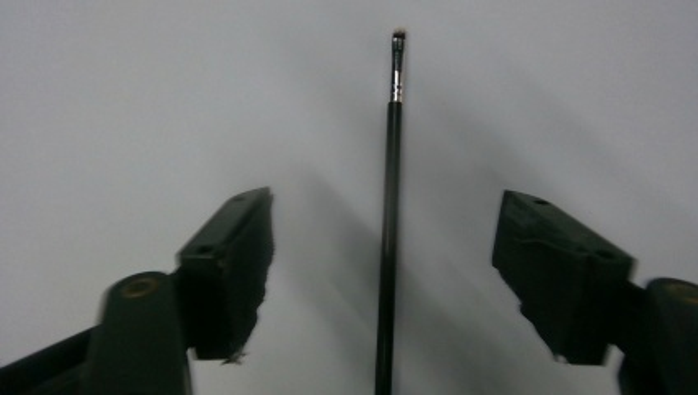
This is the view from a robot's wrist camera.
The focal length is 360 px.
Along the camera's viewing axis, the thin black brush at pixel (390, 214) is 13.8 cm out.
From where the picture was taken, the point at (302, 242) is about 13.8 cm away.
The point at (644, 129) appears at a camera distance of 14.3 cm.
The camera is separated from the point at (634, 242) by 13.3 cm.
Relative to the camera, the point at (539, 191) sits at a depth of 13.9 cm.
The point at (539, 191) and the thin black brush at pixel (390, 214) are 5.9 cm apart.
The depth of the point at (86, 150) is 14.9 cm.
